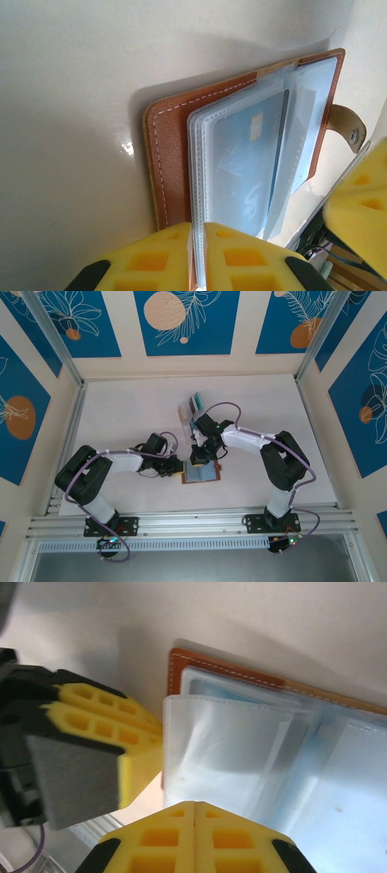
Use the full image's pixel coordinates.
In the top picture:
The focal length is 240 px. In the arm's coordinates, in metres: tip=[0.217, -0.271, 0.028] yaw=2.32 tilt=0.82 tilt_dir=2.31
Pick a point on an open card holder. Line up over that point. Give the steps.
Open card holder: at (169, 157)
Going straight down, the gripper lands at: (193, 230)
Gap right in the picture ≈ -0.005 m
Gap up in the picture ≈ 0.034 m
Picture right, in the arm's axes = (cos(yaw), sin(yaw)) = (cos(2.32), sin(2.32)) = (-0.681, 0.732)
Picture up, in the arm's axes = (-sin(yaw), cos(yaw)) = (-0.732, -0.681)
Move = gap right * picture right + gap up * picture up = -0.005 * (-0.681, 0.732) + 0.034 * (-0.732, -0.681) = (-0.021, -0.027) m
Target = tip + move = (0.217, -0.271) + (-0.021, -0.027) = (0.196, -0.298) m
Length of the move = sqrt((-0.021)^2 + (-0.027)^2) = 0.034 m
Lined up before moving (within 0.02 m)? 0.034 >= 0.02, so no
